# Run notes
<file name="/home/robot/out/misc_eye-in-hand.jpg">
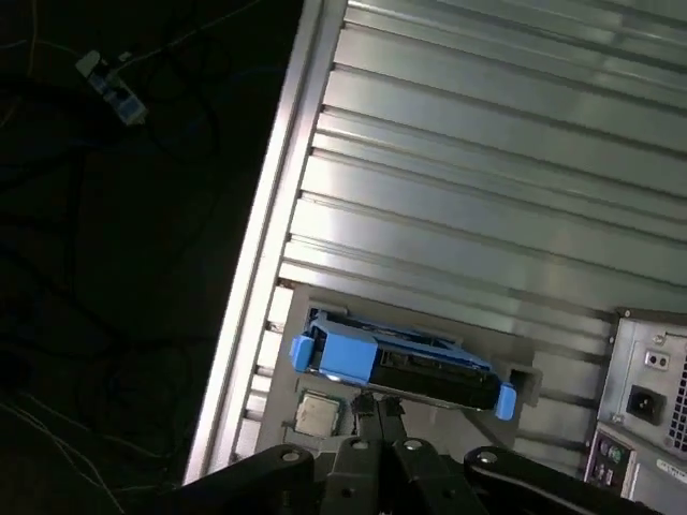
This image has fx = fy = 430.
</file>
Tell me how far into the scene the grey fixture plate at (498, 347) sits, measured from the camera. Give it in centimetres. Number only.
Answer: 36.8
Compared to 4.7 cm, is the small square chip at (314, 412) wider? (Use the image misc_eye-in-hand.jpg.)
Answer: nope
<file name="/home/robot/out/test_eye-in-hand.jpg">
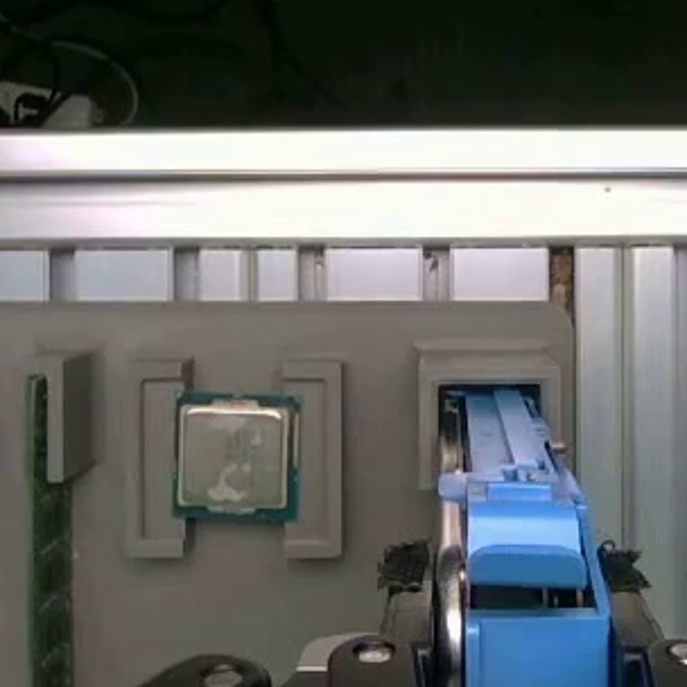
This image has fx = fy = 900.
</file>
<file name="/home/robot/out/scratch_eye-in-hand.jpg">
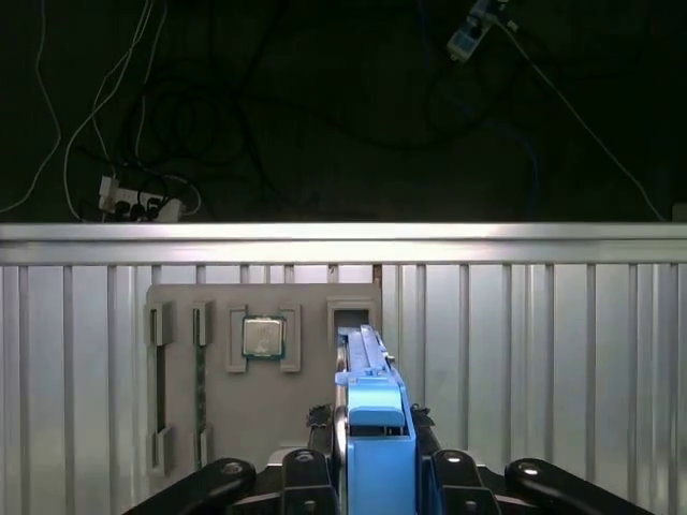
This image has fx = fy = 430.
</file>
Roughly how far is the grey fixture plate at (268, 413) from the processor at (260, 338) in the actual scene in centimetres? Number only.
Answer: 7.0
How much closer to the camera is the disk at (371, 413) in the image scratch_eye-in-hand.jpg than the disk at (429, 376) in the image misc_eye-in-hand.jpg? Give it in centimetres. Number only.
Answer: 8.2
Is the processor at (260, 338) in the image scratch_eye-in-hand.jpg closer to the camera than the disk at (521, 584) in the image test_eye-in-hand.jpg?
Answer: nope
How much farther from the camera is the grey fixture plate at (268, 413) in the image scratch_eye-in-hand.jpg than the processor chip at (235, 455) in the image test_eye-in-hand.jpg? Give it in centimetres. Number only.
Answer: 11.2
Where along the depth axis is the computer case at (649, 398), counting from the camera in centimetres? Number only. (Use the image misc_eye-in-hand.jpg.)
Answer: 32.6
